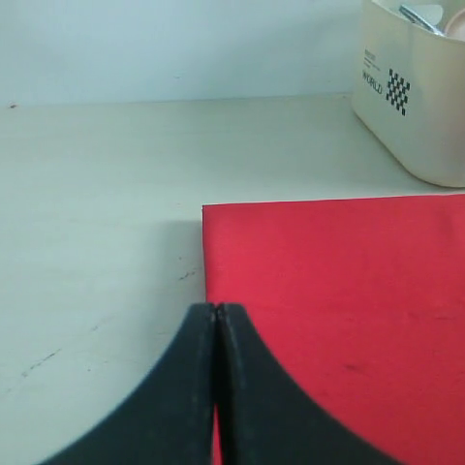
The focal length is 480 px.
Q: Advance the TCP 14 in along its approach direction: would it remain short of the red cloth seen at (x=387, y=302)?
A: No.
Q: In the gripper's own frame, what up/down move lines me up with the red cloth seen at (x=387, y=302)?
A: Down 4.3 in.
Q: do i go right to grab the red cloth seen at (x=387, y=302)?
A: Yes.
